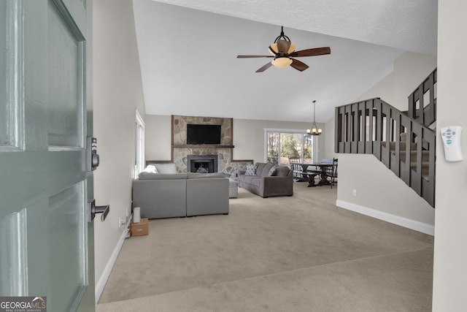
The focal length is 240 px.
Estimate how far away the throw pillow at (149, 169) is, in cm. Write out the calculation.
Opposite edges: (142, 171), (158, 172)
Real size ~ 36.9 cm
Size in the image = sqrt((158 - 142)**2 + (172 - 171)**2) = 16 px
Distance from the camera = focal length * real size / size in the image = 240 * 36.9 / 16 = 553.5 cm
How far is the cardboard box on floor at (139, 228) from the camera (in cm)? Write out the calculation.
Opposite edges: (129, 227), (148, 227)
Real size ~ 26.4 cm
Size in the image = 148 - 129 = 19 px
Distance from the camera = focal length * real size / size in the image = 240 * 26.4 / 19 = 333.5 cm
